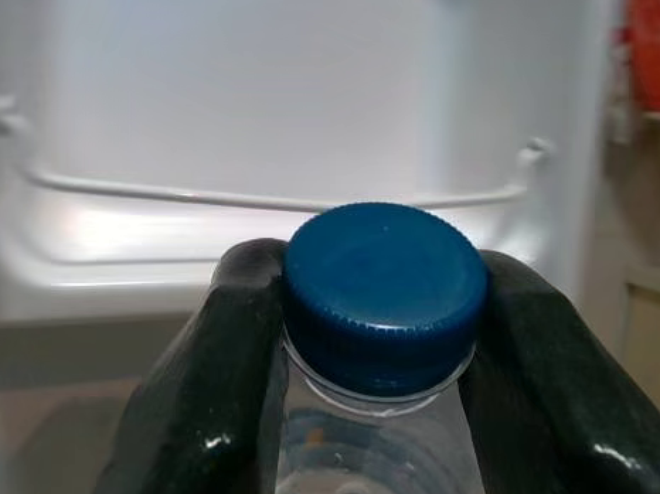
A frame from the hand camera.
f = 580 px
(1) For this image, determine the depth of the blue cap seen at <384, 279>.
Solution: 0.08 meters, roughly.
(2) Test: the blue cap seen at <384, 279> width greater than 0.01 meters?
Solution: Yep.
